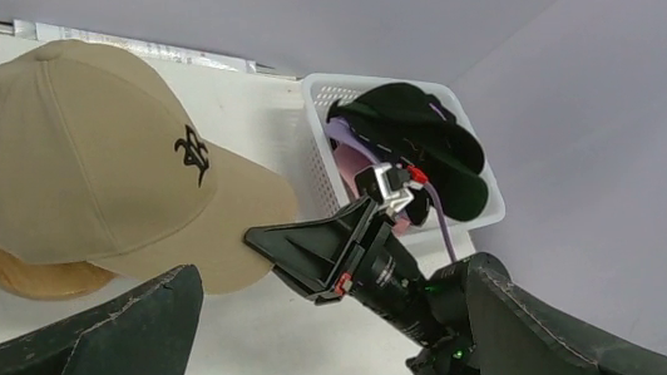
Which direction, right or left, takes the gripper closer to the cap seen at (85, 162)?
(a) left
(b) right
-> a
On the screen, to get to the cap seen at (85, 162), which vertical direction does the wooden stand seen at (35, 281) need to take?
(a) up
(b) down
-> a
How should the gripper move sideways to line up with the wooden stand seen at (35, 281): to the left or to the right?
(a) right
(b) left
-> b
